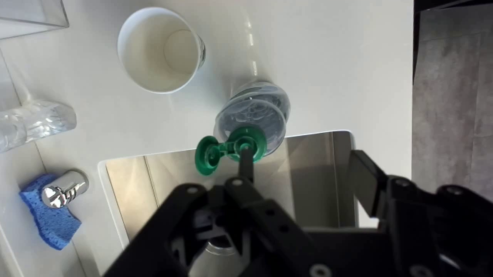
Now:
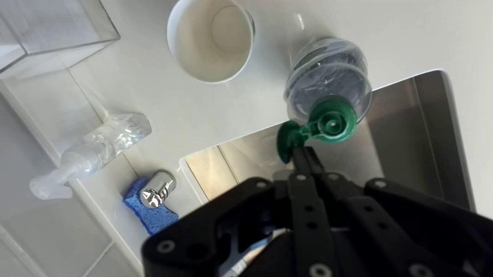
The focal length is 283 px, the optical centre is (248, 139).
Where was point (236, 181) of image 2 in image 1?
[155, 199]
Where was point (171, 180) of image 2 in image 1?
[84, 182]
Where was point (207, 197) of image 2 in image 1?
[120, 210]
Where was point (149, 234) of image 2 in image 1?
[41, 237]
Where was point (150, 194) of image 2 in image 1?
[55, 192]
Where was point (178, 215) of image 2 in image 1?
[81, 222]
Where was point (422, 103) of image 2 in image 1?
[336, 163]
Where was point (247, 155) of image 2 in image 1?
[174, 175]
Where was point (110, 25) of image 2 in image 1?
[61, 11]
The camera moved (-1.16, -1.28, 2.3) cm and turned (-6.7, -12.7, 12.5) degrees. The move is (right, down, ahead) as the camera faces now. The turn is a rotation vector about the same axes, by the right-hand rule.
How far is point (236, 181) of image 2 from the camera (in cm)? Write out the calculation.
Same point in image 1: (155, 199)
Lens distortion: small
With the camera's turn undone = (155, 199) rotated by (6.7, 12.7, -12.5) degrees = (232, 174)
Shift in y = 174 - 181 = -7 px, too small to triangulate
Depth: about 69.6 cm
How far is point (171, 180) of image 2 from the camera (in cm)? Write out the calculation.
Same point in image 1: (84, 182)
Lens distortion: small
With the camera's turn undone = (84, 182) rotated by (6.7, 12.7, -12.5) degrees = (169, 171)
Shift in y = 171 - 180 = -9 px, too small to triangulate
Depth: about 49.6 cm
